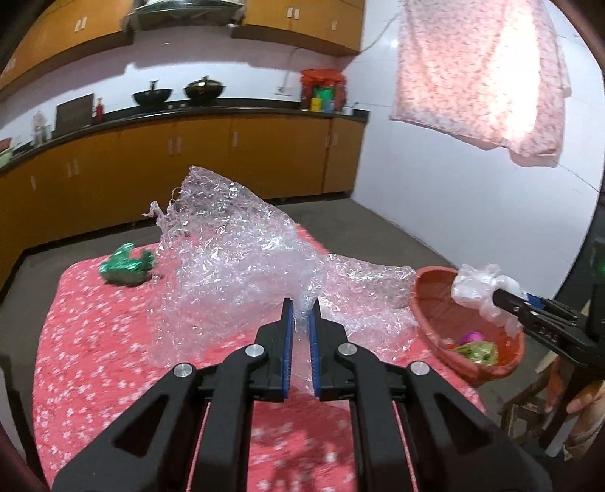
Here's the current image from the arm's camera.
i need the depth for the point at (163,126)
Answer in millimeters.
1108 millimeters
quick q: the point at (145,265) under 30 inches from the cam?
Yes
